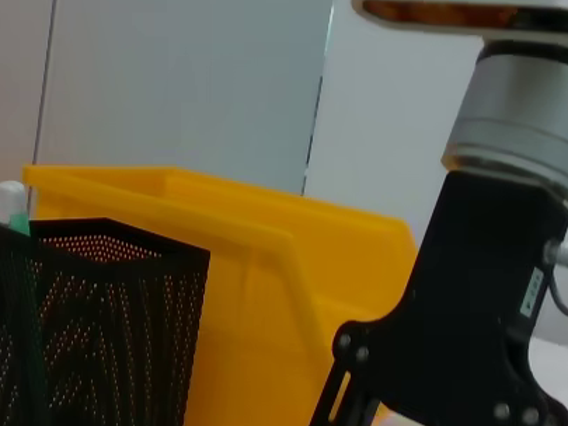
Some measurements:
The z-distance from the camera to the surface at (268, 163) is 862 millimeters.
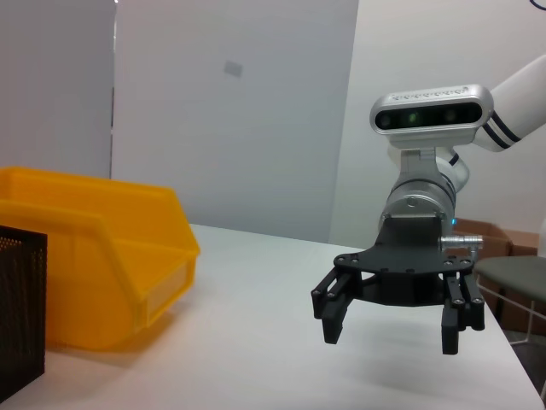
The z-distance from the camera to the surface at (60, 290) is 422 millimeters.
